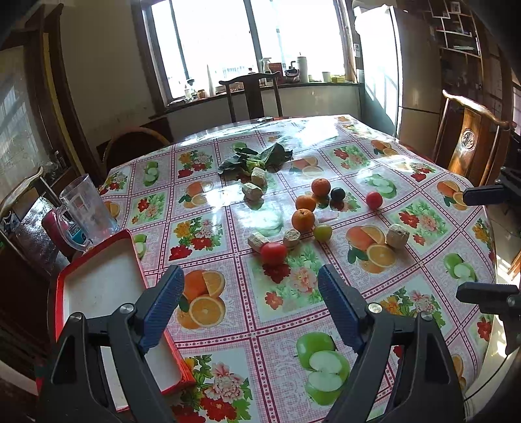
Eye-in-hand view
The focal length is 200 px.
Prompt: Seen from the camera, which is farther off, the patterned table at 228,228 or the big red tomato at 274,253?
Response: the patterned table

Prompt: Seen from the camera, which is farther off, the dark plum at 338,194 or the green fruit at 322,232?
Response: the dark plum

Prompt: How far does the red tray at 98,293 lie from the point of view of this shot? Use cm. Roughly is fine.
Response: 25 centimetres

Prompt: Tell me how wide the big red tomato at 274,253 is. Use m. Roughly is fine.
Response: 0.04 metres

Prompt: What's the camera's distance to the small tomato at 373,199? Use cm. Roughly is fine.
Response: 30 centimetres

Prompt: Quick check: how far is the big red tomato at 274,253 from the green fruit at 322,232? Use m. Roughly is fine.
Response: 0.08 metres

